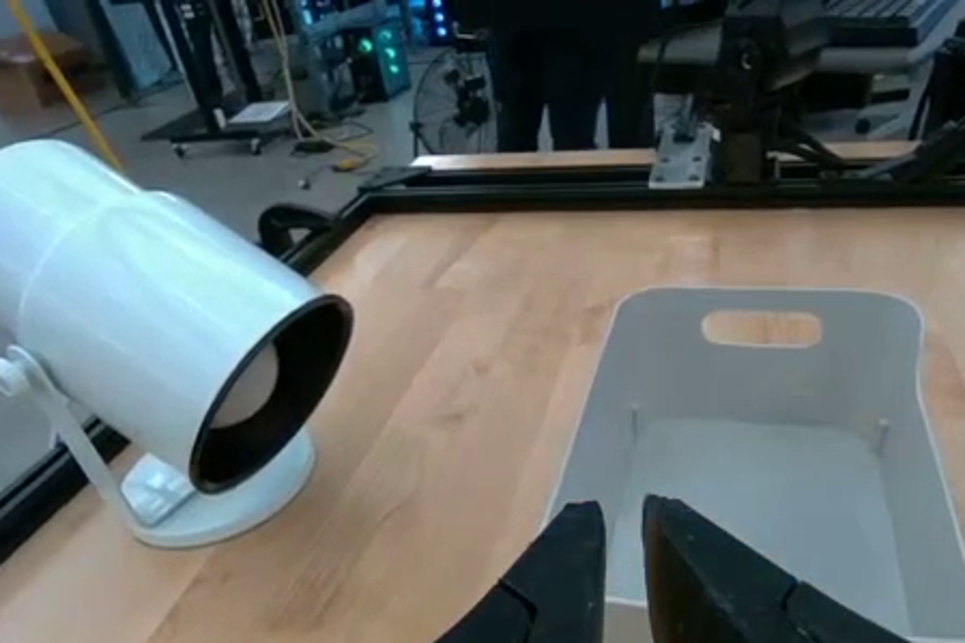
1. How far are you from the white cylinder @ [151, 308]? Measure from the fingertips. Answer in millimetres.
252
